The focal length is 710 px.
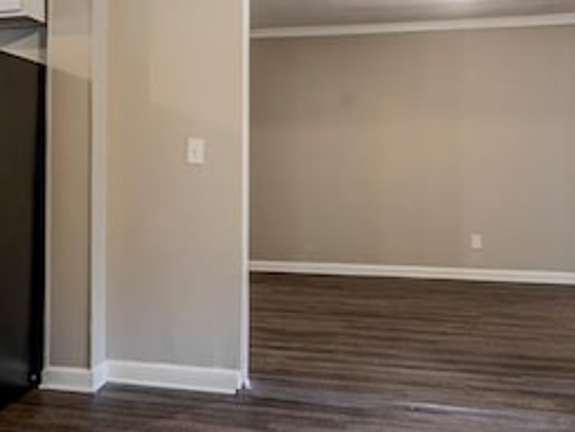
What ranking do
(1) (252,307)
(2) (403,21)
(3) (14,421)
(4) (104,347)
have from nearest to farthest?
(3) (14,421)
(4) (104,347)
(1) (252,307)
(2) (403,21)

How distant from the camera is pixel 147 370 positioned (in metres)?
3.62

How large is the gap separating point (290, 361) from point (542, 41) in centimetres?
413

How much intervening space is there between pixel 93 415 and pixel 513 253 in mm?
4765

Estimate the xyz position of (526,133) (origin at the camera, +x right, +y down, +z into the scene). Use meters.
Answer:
(2.09, -0.76, 6.84)

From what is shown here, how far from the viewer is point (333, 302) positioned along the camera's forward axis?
586 centimetres

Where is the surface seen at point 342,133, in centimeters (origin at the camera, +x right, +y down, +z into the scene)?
(50, -81, 703)

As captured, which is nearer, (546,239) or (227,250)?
(227,250)

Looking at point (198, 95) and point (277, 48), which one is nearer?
point (198, 95)

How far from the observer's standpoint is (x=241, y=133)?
350 centimetres

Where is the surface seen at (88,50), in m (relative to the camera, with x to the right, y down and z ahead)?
(-0.99, -0.82, 3.38)

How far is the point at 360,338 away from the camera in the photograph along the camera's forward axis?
4.78m

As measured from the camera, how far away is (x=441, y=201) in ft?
22.8

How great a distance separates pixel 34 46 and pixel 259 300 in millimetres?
3025

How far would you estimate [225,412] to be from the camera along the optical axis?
3.32m

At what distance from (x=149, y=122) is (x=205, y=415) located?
1.42 metres

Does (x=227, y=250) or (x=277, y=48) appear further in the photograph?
(x=277, y=48)

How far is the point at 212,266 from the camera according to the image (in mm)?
3564

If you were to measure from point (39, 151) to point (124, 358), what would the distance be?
3.75ft

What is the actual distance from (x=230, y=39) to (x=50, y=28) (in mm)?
911

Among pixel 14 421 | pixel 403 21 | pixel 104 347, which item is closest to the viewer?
pixel 14 421

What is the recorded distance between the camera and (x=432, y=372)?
4117 millimetres

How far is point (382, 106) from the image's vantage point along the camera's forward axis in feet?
22.8
